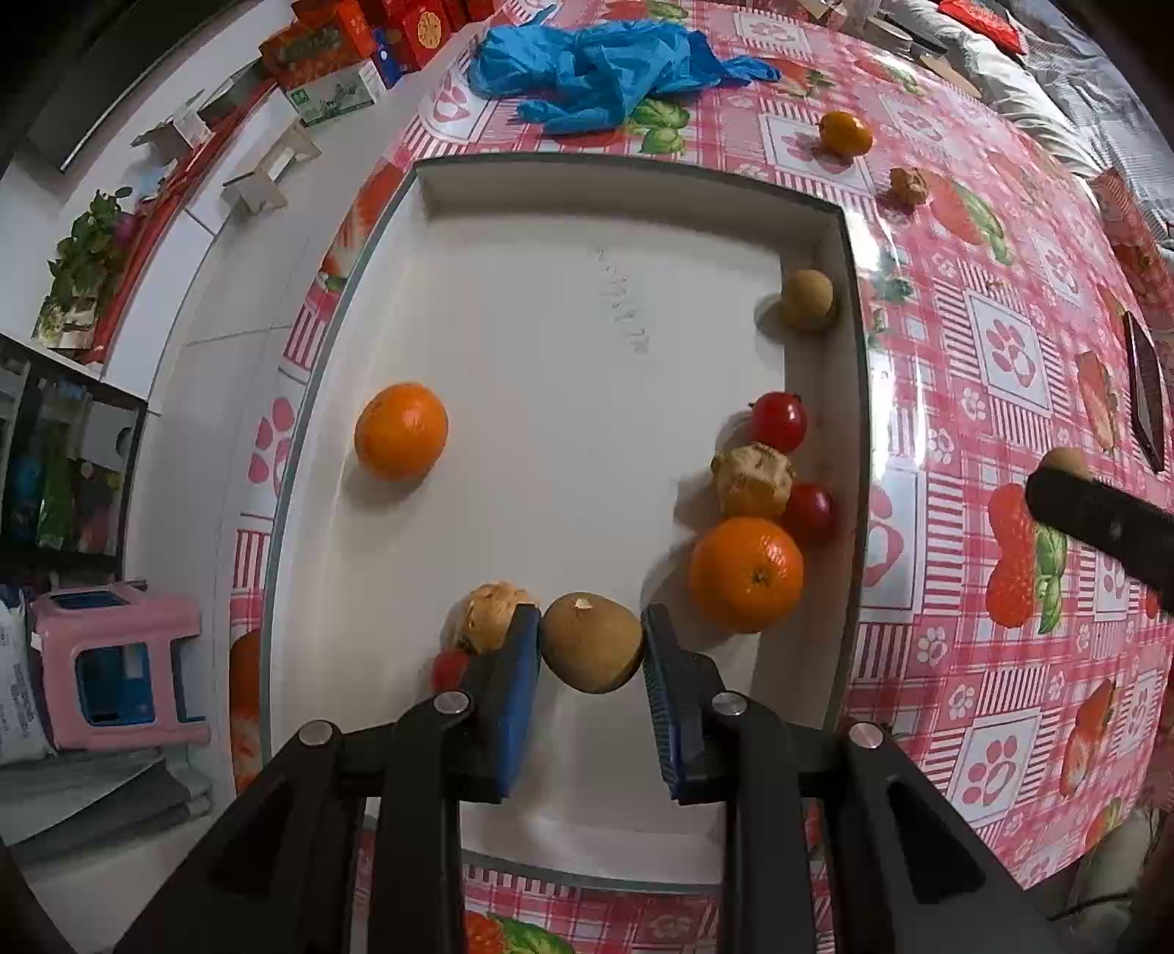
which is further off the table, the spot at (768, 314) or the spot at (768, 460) the spot at (768, 460)
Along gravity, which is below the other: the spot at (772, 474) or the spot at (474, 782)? the spot at (772, 474)
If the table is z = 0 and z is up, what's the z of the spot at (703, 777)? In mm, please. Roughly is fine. 99 mm
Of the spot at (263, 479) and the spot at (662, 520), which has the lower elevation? the spot at (662, 520)
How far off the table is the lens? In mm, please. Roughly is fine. 171 mm
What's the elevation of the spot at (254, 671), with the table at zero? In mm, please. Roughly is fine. 32 mm
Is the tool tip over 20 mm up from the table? yes
